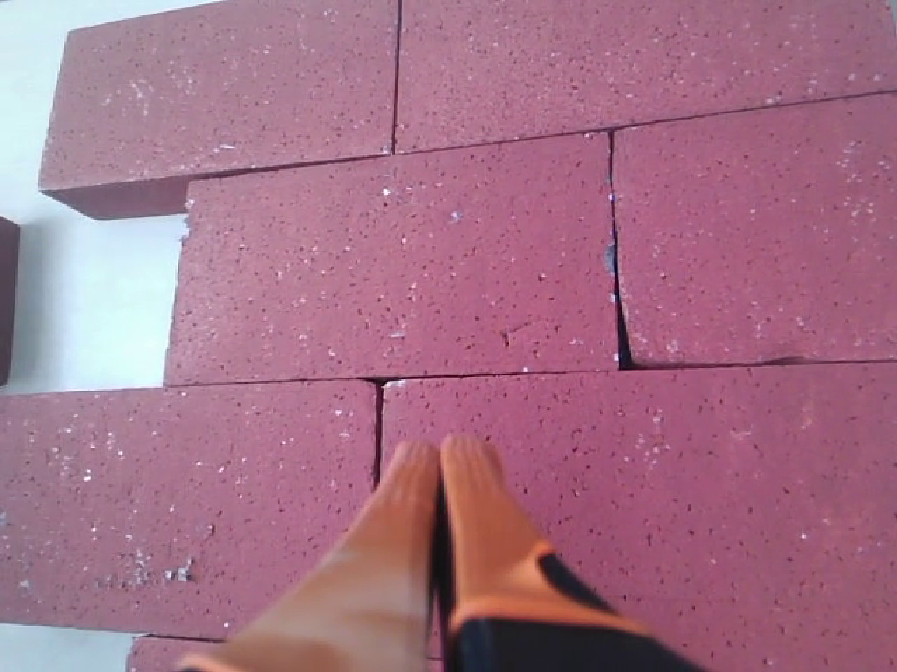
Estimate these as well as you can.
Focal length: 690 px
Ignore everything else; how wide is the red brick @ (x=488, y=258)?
about 11.7 cm
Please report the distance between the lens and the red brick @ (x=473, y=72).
about 36.7 cm
